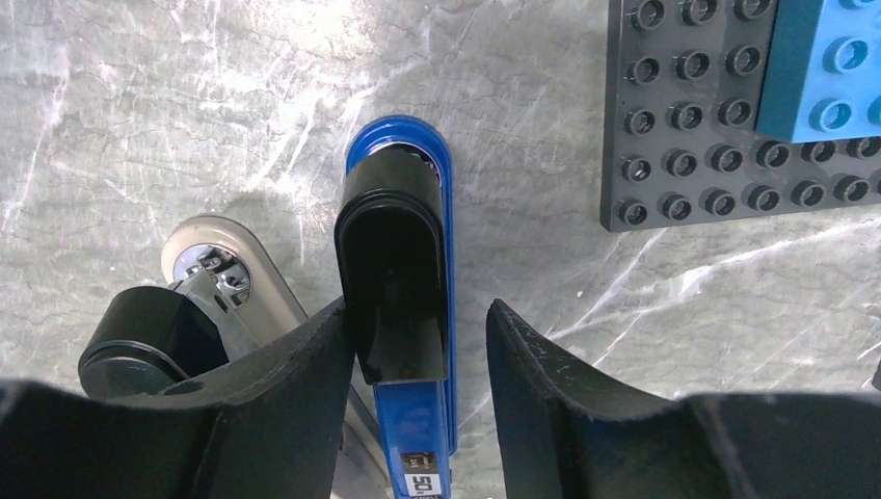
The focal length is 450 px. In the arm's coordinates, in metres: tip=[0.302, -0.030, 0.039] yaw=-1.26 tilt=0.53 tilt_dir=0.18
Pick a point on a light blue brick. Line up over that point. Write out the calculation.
Light blue brick: pixel (821, 93)
Going straight down, the gripper lands at: (421, 304)
Gap right in the image ≈ 0.115 m
Gap up in the image ≈ 0.068 m
Image right, in the arm's axes = (cos(yaw), sin(yaw)) = (cos(-1.26), sin(-1.26)) = (0.306, -0.952)
Image up, in the arm's axes = (-sin(yaw), cos(yaw)) = (0.952, 0.306)
Move = gap right * image right + gap up * image up = 0.115 * (0.306, -0.952) + 0.068 * (0.952, 0.306) = (0.100, -0.089) m
Target = tip + move = (0.302, -0.030) + (0.100, -0.089) = (0.402, -0.119) m
Length of the move = sqrt(0.100^2 + (-0.089)^2) = 0.134 m
Already lined up (within 0.02 m)? 0.134 >= 0.02, so no
